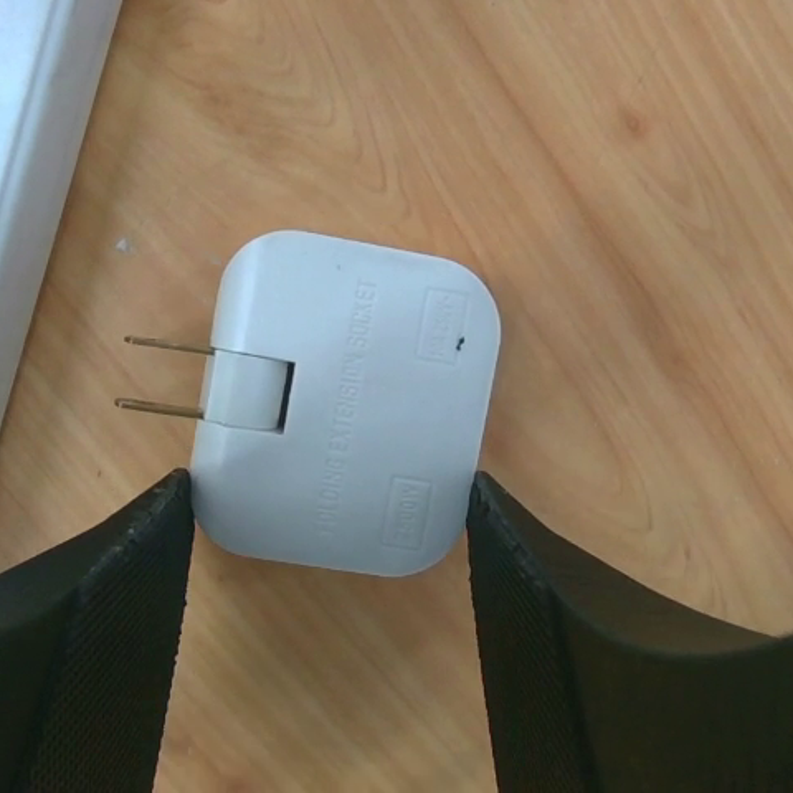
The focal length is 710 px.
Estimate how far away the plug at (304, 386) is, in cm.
13.8
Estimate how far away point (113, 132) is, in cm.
14.5
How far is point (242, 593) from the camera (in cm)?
15.9
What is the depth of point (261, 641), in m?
0.161
